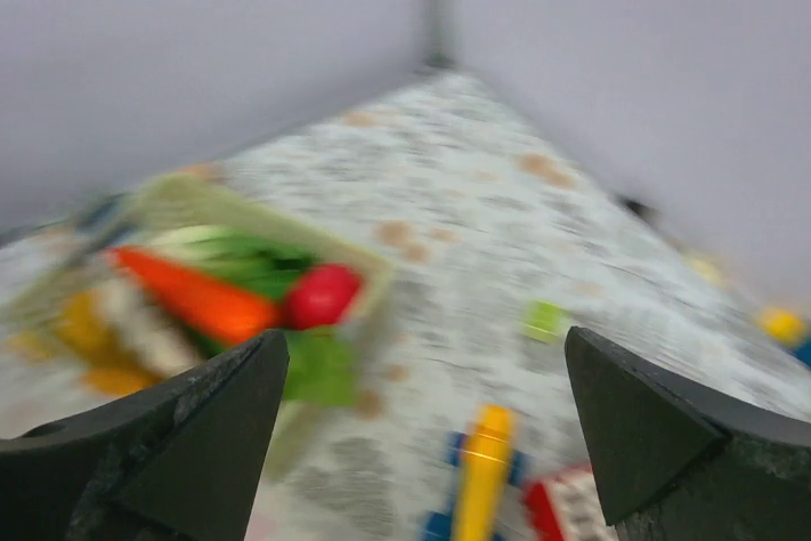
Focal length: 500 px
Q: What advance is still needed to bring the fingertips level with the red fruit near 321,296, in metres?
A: Around 0.179 m to go.
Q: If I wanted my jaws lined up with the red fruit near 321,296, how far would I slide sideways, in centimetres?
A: It's 9.1 cm to the left.
